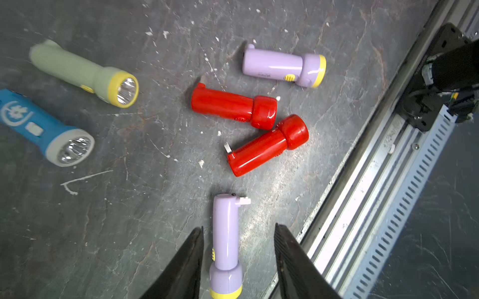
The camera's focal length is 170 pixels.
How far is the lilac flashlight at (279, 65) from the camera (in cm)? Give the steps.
True size ≈ 12.0 cm
Endpoints: (243, 60), (324, 72)
Size in pixels = √((324 - 243)² + (72 - 60)²) = 82 px
Distance from the camera = focal length · true size / size in pixels = 170 · 12.0 / 82 = 24.9 cm
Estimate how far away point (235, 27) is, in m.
0.28
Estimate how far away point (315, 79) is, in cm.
25.0
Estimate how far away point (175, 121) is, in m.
0.26
